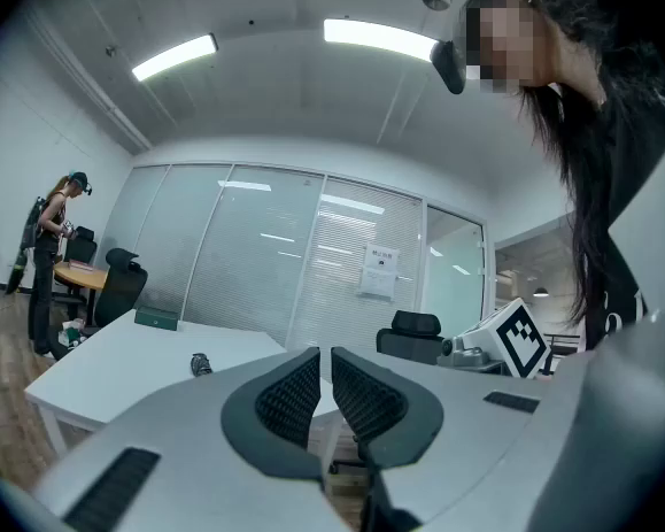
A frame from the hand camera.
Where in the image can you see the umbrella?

I can't spot any umbrella.

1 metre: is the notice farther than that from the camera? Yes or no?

yes

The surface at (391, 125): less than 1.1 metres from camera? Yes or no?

no

